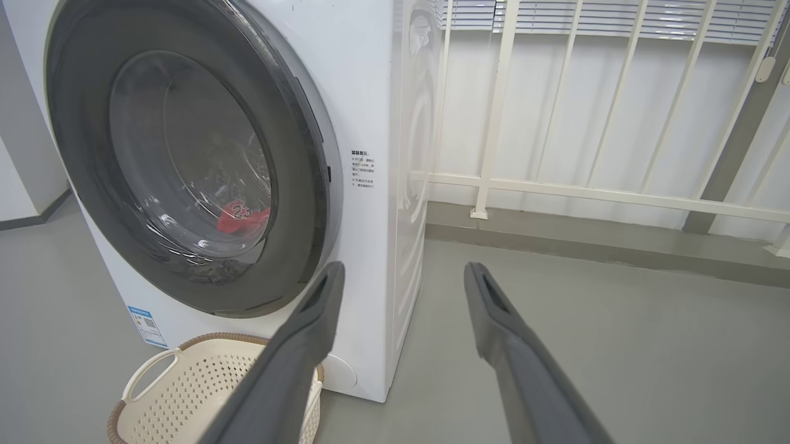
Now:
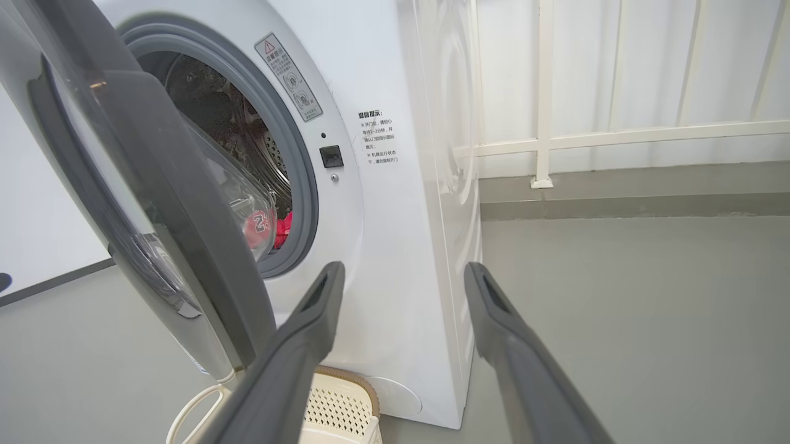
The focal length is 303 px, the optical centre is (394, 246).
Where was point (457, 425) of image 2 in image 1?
[382, 399]
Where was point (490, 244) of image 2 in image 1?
[430, 259]
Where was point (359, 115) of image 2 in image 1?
[352, 151]
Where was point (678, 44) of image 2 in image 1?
[597, 124]
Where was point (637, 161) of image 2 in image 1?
[556, 210]
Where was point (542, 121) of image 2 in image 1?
[487, 163]
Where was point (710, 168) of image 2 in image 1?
[607, 224]
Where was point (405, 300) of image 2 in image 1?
[360, 290]
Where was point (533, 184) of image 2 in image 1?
[472, 214]
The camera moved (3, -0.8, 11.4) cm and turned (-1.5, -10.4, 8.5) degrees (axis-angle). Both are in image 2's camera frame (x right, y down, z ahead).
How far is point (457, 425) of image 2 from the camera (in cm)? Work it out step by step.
Match in image 1: (382, 399)
Lens distortion: small
Corrected for the turn = (382, 399) rotated by (1.5, 10.4, -8.5) degrees = (459, 388)
Shift in y = 388 - 425 = -37 px
Pixels from centre = 388 - 246 = 142 px
Depth = (focal length × move down - pixels from centre × move ahead) / shift = (303 × (-0.8) - 142 × 11.4) / (-37) = (-242.4 - 1618.8) / (-37) = -1861.2 / (-37) = 50.3 cm
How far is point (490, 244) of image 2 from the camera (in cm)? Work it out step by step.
Match in image 1: (430, 259)
Lens distortion: small
Corrected for the turn = (430, 259) rotated by (1.5, 10.4, -8.5) degrees = (488, 242)
Shift in x = 488 - 490 = -2 px, too small to triangulate
Depth ≈ 104.3 cm
